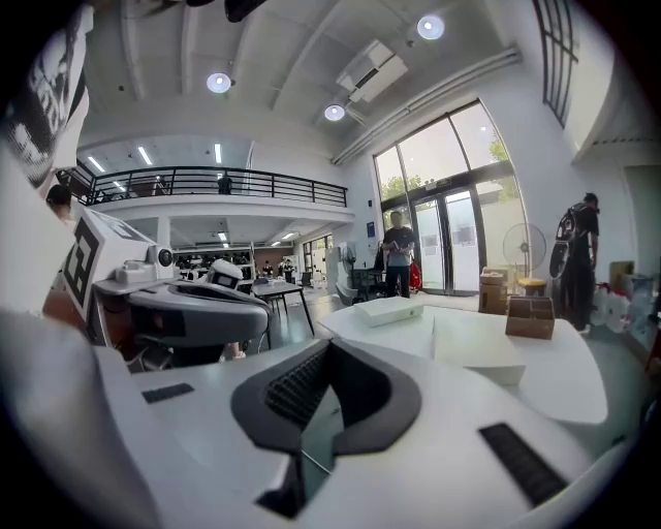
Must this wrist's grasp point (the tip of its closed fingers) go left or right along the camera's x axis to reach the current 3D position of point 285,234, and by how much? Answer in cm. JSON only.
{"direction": "left", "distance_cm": 168.7}

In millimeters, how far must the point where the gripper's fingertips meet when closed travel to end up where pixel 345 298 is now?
1792

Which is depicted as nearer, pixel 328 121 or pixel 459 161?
pixel 459 161

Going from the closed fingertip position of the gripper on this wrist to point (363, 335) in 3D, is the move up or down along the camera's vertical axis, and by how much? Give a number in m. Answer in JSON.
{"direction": "down", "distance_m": 0.273}

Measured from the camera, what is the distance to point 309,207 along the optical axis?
4.209m

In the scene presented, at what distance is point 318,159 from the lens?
487.8cm

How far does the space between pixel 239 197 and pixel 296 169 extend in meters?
2.136

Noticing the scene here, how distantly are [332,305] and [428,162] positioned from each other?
14.771 ft

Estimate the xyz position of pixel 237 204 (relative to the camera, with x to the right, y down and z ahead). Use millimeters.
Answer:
(-2177, -1309, 3230)

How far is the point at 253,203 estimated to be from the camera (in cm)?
338.0

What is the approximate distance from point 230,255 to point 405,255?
387.1 cm

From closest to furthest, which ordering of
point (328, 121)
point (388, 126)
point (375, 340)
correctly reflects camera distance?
point (375, 340) → point (388, 126) → point (328, 121)

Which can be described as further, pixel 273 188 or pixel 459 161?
pixel 273 188

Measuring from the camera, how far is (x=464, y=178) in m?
2.482

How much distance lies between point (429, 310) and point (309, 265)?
638.6 centimetres

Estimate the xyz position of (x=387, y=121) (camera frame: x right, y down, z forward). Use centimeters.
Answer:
(156.1, -370.5, 319.2)

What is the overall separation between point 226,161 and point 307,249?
5.023 meters

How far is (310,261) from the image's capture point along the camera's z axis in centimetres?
696.5

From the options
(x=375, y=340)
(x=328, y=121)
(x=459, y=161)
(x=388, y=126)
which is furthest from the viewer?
(x=328, y=121)

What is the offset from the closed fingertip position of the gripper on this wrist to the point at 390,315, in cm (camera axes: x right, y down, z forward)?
(30.4, 21.9, 59.3)

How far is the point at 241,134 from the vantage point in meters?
3.530

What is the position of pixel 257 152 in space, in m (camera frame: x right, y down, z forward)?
(-2.149, -3.211, 3.861)

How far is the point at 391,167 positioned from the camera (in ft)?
13.296

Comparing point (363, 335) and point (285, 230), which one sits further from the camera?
point (285, 230)

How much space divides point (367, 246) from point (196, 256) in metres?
4.638

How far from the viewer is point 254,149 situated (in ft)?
12.519

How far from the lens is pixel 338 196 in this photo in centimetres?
512.5
